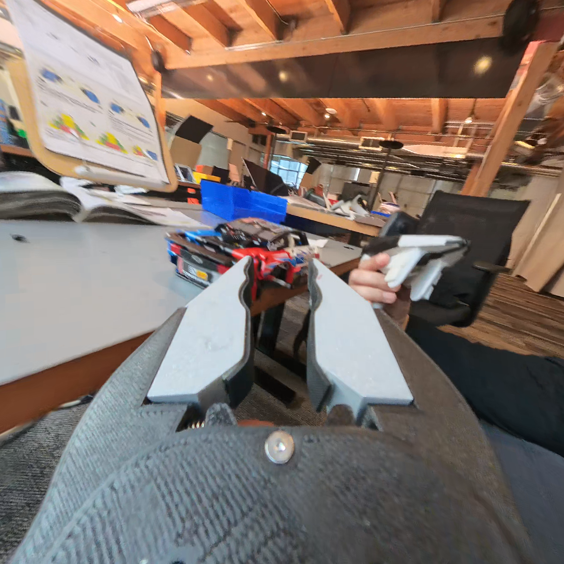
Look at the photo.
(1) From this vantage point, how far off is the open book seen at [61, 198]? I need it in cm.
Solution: about 37.1 cm
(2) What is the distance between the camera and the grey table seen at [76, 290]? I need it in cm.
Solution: about 20.5 cm
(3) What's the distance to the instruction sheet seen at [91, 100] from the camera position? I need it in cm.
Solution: about 58.2 cm
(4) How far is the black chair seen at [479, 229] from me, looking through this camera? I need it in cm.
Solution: about 123.8 cm
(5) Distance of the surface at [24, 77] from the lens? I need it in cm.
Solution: about 47.9 cm
